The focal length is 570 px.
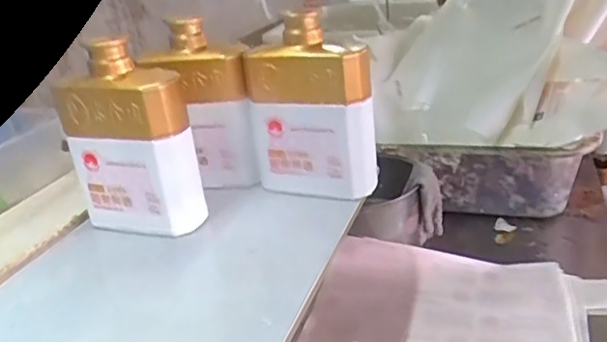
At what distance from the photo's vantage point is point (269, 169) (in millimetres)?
548

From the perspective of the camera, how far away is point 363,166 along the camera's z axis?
50.9cm

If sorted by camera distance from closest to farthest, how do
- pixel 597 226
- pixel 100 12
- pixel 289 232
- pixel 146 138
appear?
pixel 146 138 → pixel 289 232 → pixel 597 226 → pixel 100 12

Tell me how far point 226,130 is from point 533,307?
332 mm

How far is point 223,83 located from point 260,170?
0.300ft

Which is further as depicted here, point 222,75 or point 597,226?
point 597,226

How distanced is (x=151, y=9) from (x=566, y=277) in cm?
79.6

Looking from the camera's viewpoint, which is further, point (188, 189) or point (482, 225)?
point (482, 225)

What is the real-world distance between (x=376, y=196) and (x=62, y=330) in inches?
15.14

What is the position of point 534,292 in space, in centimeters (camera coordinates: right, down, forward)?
(21.8, 11.5, 53.5)

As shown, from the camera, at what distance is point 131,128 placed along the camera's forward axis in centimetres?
45.5

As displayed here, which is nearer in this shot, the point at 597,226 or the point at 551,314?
the point at 551,314

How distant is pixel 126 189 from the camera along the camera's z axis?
0.49 m

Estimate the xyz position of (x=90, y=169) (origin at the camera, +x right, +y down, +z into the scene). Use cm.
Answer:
(-18.5, -0.1, 49.1)

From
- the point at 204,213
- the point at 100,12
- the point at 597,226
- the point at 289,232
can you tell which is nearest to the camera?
the point at 204,213

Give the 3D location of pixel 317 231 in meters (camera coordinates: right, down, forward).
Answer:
(0.014, 0.059, 0.555)

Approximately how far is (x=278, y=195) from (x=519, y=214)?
12.22 inches

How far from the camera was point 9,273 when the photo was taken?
45.3 cm

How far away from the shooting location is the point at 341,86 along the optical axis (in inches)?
18.92

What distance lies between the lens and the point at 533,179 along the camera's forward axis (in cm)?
64.5

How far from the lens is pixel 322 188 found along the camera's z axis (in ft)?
1.73

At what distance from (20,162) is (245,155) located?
0.816 feet

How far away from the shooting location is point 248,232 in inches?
22.72
